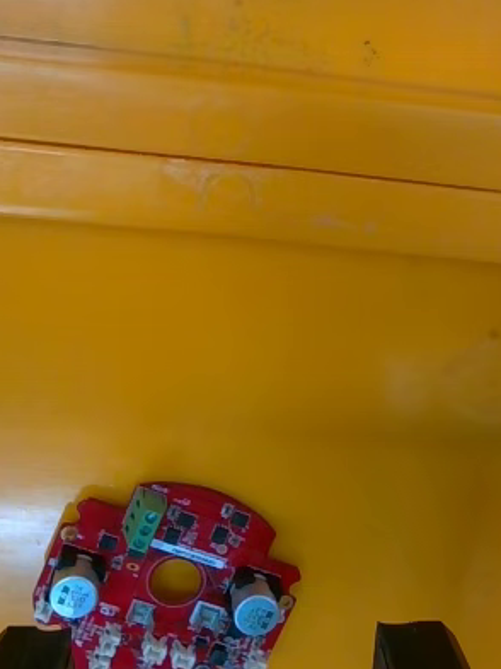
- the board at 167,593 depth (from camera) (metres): 0.25
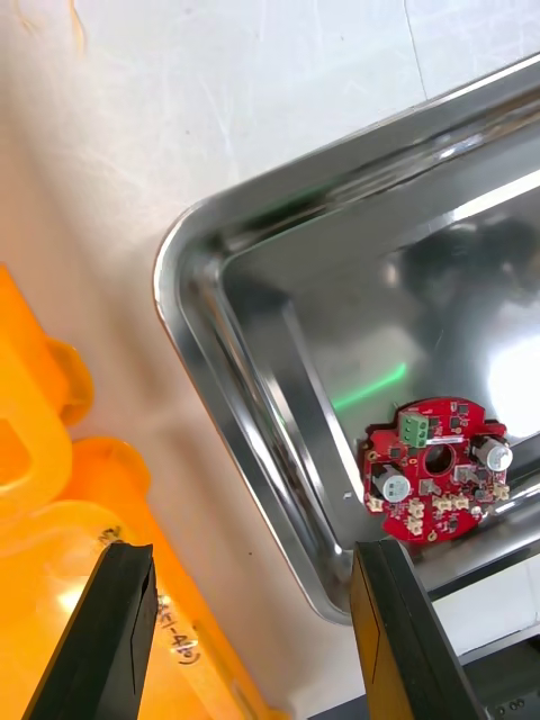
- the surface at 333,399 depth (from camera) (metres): 0.24
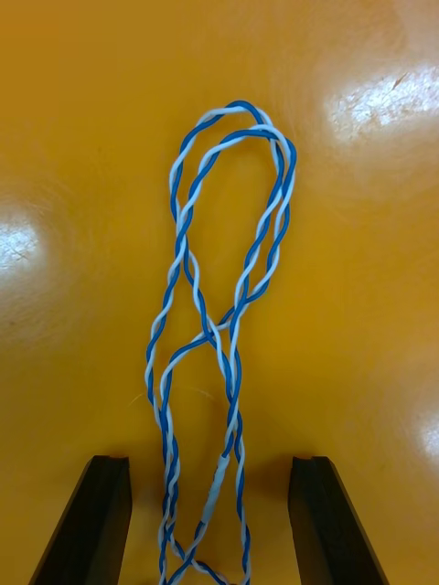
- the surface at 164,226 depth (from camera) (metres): 0.09
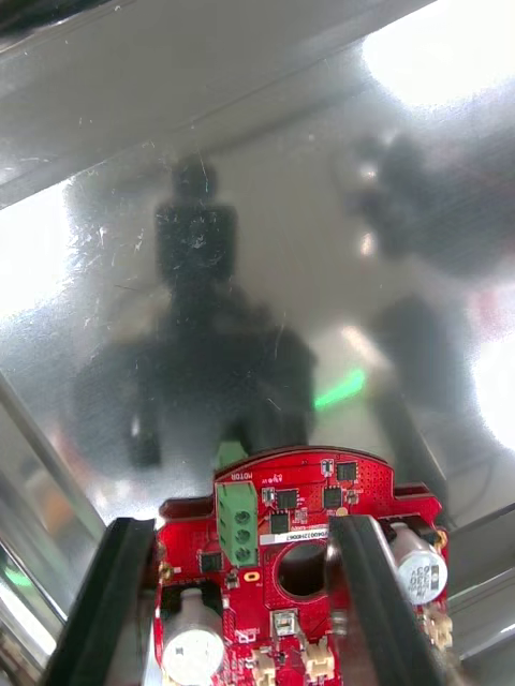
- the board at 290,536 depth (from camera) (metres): 0.12
